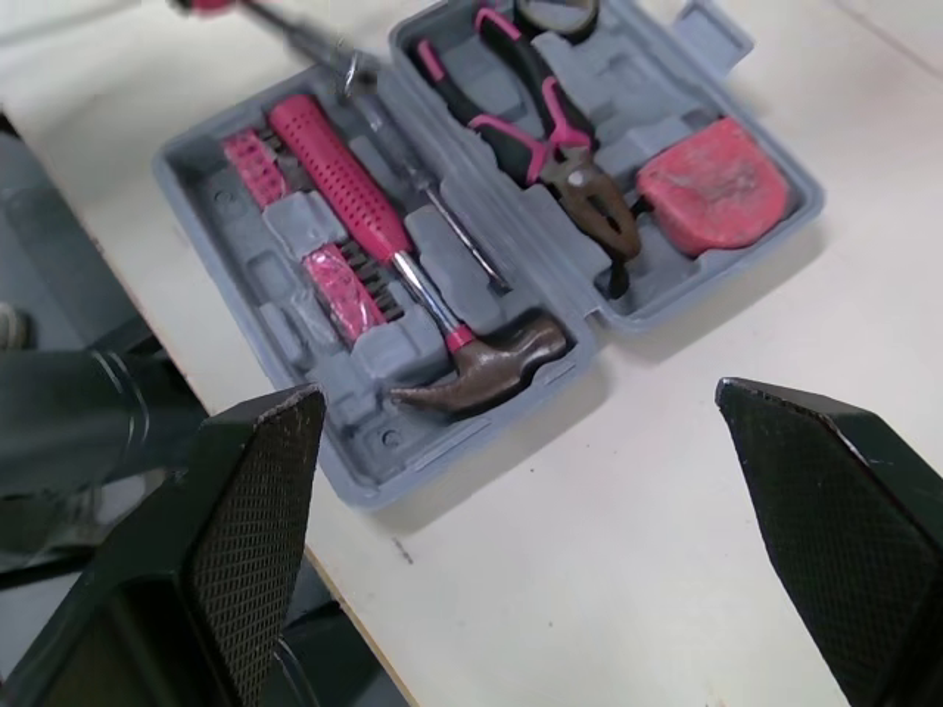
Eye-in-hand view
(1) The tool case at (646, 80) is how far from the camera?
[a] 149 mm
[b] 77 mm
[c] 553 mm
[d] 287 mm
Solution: d
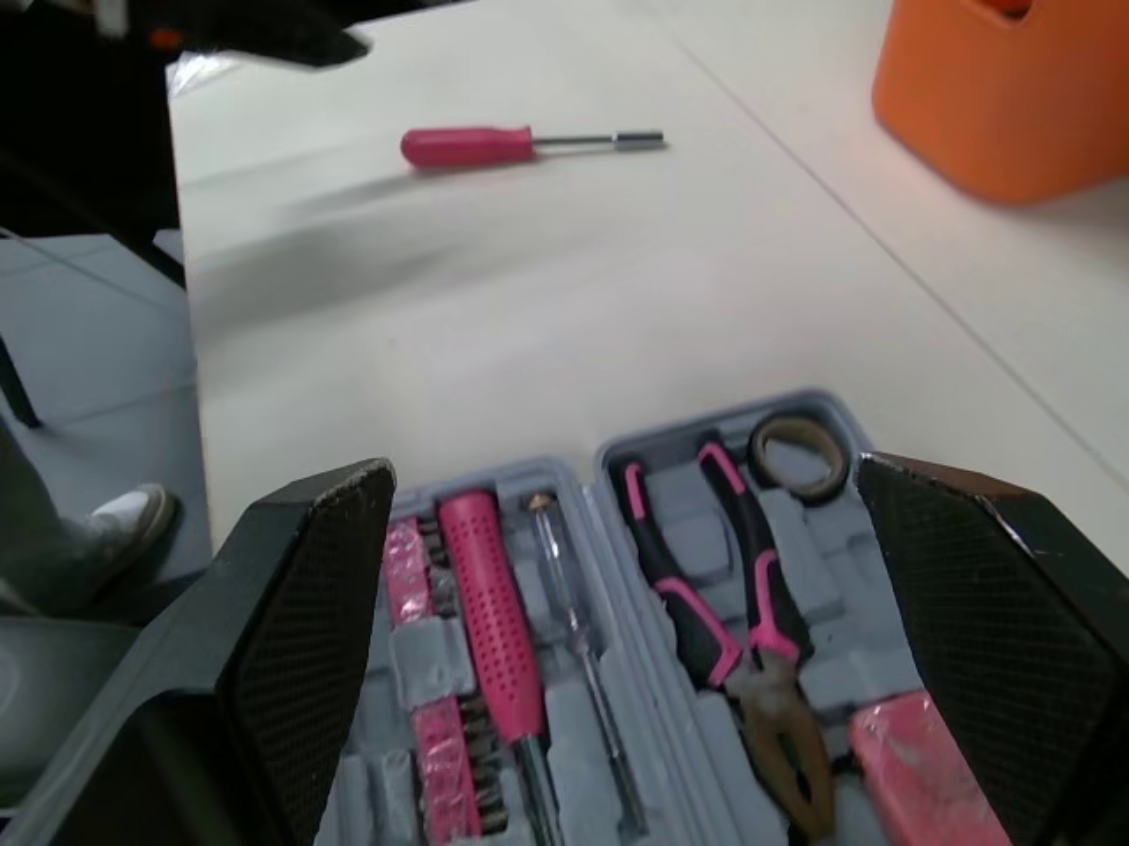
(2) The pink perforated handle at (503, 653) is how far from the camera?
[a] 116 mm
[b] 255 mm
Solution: b
